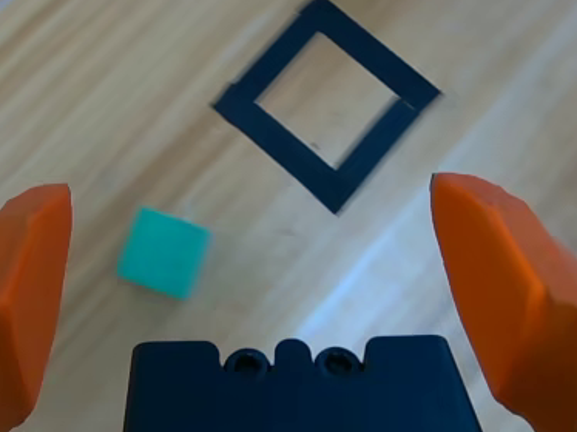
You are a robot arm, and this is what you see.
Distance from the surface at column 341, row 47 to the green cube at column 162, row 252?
0.172 m.

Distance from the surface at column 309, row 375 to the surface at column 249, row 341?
0.287 m.

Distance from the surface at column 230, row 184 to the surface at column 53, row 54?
0.144 m.

